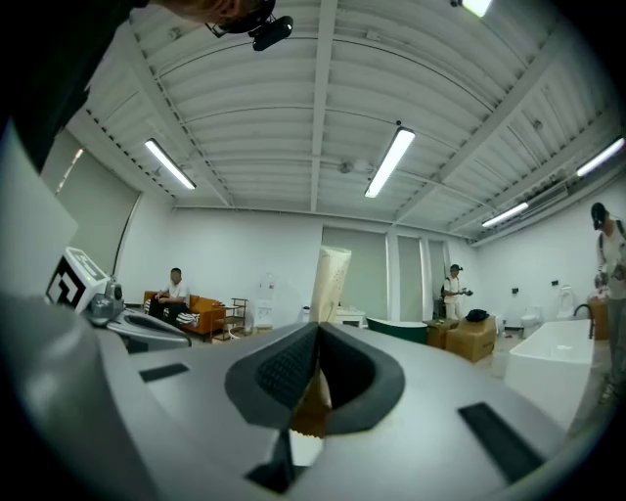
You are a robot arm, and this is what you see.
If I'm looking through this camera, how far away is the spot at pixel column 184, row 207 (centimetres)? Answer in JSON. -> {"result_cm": 317.3}
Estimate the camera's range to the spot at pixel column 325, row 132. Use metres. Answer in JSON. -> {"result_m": 1.564}
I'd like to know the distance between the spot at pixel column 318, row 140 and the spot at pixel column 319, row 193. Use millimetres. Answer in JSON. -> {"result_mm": 1317}
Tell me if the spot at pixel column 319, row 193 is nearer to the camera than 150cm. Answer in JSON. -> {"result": false}
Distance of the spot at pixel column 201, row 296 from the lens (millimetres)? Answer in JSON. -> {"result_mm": 2647}
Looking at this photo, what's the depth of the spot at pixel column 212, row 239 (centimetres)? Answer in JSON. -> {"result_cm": 301.5}
